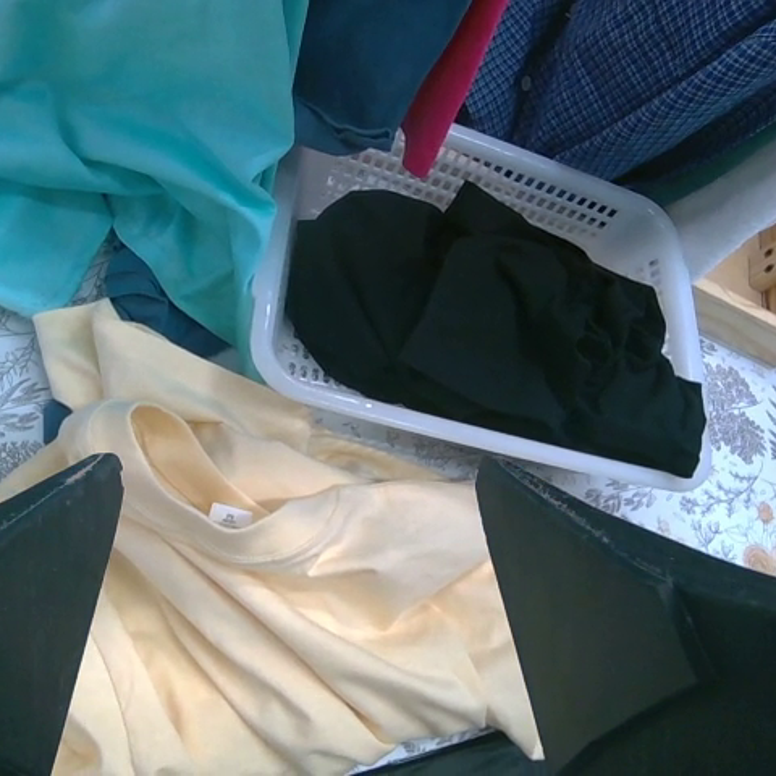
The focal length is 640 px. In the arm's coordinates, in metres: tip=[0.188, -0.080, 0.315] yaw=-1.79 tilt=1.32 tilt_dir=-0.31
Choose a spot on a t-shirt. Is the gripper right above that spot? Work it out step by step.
T-shirt: at (301, 618)
Going straight down, the gripper lands at: (161, 593)
Offset right in the image ≈ 0.075 m
Offset up in the image ≈ -0.013 m
Image right, in the arm's axes = (cos(yaw), sin(yaw)) = (cos(-1.79), sin(-1.79)) = (-0.217, -0.976)
Image up, in the arm's axes = (-sin(yaw), cos(yaw)) = (0.976, -0.217)
Move = offset right · image right + offset up · image up = 0.075 · (-0.217, -0.976) + (-0.013) · (0.976, -0.217) = (-0.029, -0.070) m
Goal = tip + move = (0.188, -0.080) + (-0.029, -0.070) = (0.159, -0.150) m
Length of the move = √((-0.029)² + (-0.070)²) = 0.076 m
Lined up (within 0.02 m)? 0.076 ≥ 0.02, so no
